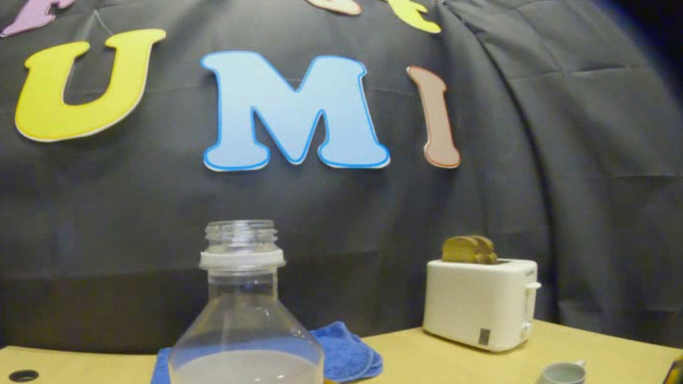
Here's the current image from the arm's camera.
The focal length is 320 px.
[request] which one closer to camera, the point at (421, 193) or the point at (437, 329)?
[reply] The point at (437, 329) is closer.
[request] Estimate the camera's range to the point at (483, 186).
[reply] It's 0.820 m away.
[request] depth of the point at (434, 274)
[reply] About 0.603 m.
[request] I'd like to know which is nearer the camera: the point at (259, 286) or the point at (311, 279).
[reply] It's the point at (259, 286).
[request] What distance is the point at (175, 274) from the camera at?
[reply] I'd estimate 0.458 m.
